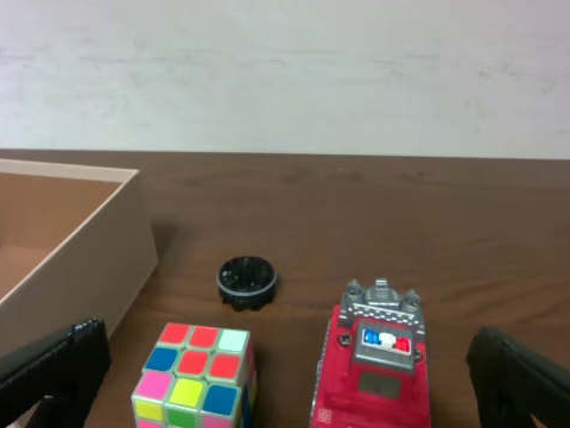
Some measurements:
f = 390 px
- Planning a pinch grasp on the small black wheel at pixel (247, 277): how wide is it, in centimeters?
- approximately 5.0 centimeters
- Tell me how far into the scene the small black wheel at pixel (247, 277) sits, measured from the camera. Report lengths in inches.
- approximately 13.5 inches
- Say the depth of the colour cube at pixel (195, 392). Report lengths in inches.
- approximately 8.0 inches
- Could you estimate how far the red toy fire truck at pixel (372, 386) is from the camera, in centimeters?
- approximately 21.0 centimeters
